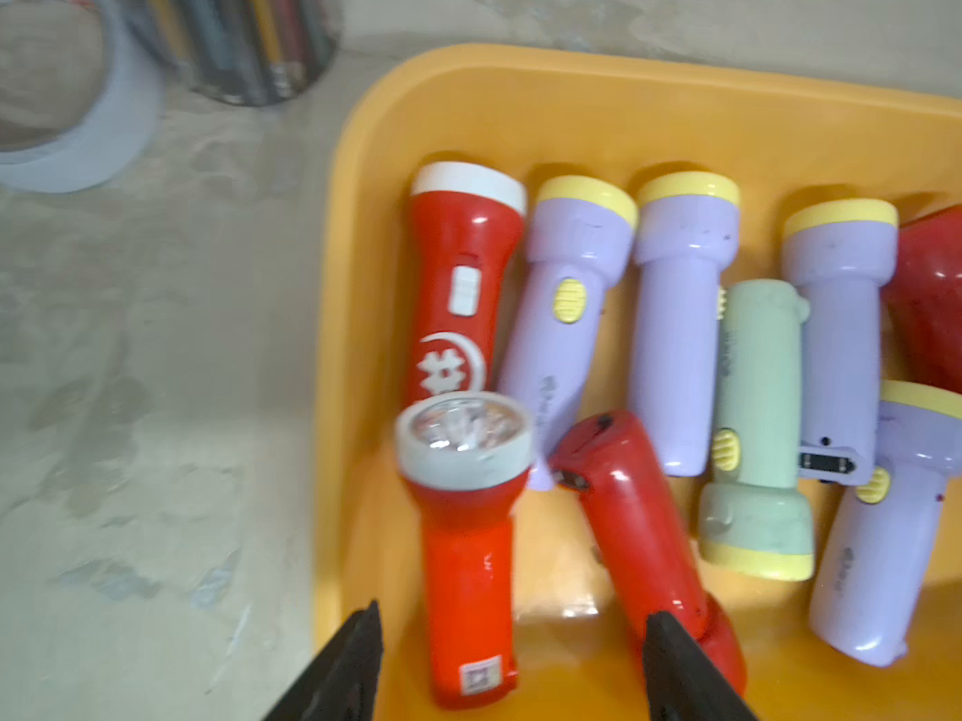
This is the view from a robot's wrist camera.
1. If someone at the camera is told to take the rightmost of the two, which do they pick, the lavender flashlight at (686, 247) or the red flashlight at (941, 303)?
the red flashlight
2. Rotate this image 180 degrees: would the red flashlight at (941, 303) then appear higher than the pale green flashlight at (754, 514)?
no
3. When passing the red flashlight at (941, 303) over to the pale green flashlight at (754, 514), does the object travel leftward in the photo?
yes
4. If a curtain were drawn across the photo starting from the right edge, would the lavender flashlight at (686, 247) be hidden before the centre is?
yes
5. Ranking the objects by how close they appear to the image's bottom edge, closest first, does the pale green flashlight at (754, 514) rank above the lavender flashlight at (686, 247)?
yes
